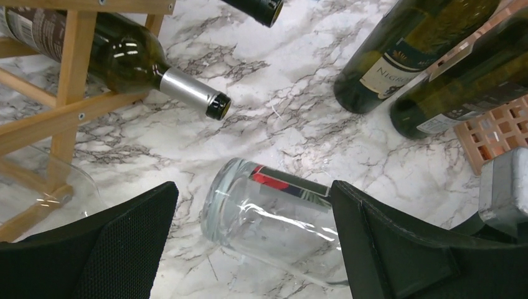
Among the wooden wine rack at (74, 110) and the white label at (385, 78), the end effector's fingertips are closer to the wooden wine rack.
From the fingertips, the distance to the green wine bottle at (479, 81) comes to twenty-seven centimetres.
